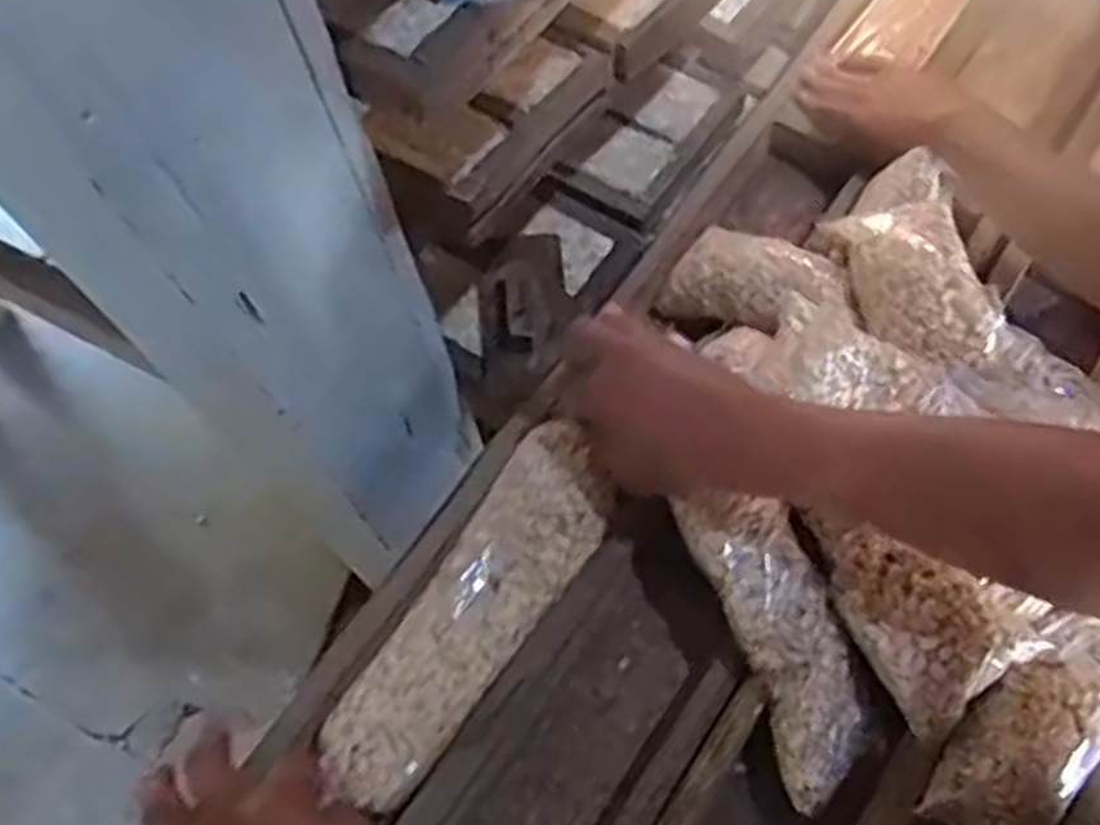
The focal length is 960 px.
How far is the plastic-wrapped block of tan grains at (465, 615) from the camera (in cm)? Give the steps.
Edges: (585, 450), (339, 798)
Real size ≈ 26.9 cm
Size in pixels = √((585 − 339)² + (798 − 450)²) = 426 px
Distance from the camera = focal length × real size ÷ size in pixels = 960 × 26.9 ÷ 426 = 60.6 cm
